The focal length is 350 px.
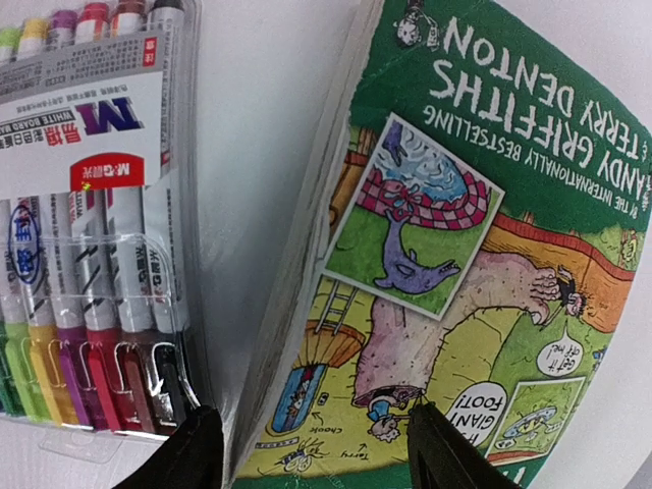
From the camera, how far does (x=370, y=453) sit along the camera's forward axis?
0.406 feet

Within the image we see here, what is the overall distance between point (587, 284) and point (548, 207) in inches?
1.82

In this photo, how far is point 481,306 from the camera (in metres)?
0.12

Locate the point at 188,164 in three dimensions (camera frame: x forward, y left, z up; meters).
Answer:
(0.090, 0.036, 0.022)

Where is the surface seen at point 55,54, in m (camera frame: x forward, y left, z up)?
(0.071, 0.076, 0.055)

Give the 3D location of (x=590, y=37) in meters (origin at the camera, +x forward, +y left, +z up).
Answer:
(0.100, -0.116, 0.089)

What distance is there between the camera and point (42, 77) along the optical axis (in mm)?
72

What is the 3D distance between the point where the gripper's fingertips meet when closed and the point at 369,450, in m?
0.05

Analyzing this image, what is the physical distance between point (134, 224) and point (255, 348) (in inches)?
2.03

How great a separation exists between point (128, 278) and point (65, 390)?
5.0 cm

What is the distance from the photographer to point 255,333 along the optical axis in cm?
10.4

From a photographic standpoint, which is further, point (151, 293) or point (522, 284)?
point (522, 284)

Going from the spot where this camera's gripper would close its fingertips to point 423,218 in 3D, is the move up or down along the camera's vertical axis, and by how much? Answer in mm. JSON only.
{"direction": "up", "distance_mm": 60}

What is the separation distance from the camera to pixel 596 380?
5.20 inches

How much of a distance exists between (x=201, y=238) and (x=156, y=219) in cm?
1.4

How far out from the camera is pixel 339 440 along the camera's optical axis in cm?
12.0

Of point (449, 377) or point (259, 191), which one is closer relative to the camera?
point (259, 191)

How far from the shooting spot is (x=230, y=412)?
107 millimetres

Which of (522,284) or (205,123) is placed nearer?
(205,123)

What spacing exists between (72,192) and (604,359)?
0.754ft

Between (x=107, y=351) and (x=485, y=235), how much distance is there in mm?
131

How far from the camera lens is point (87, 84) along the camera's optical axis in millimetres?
75

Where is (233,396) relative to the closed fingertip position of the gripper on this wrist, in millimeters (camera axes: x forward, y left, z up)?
(13, 30, 1)

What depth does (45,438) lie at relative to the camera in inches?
4.12

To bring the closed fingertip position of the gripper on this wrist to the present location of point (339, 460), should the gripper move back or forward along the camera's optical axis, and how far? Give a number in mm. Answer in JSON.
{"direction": "forward", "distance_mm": 28}
